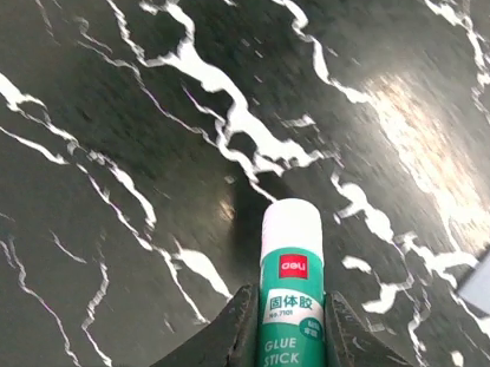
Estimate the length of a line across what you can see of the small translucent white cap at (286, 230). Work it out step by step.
True size ≈ 2.0 cm
Edge pixels: (262, 230), (321, 230)
Size in pixels = 321 − 262 = 59 px
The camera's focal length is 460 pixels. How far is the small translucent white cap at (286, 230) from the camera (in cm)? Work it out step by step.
Distance = focal length × true size / size in pixels = 460 × 2.0 / 59 = 15.6 cm
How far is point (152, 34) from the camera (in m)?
0.164
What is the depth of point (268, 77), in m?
0.170
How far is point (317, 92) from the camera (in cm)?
17.3
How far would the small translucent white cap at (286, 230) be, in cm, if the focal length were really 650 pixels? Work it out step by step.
Distance = focal length × true size / size in pixels = 650 × 2.0 / 59 = 22.0 cm
